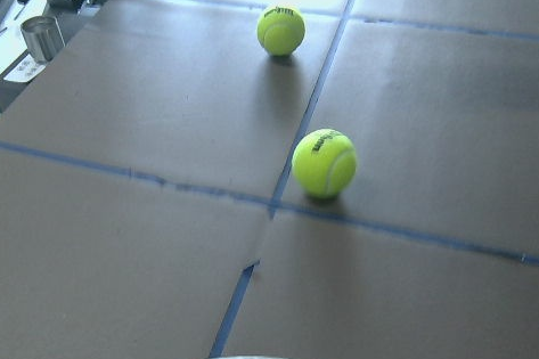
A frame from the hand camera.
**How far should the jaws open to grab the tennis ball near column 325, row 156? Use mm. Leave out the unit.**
67

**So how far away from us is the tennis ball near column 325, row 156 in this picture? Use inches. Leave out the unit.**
21.3

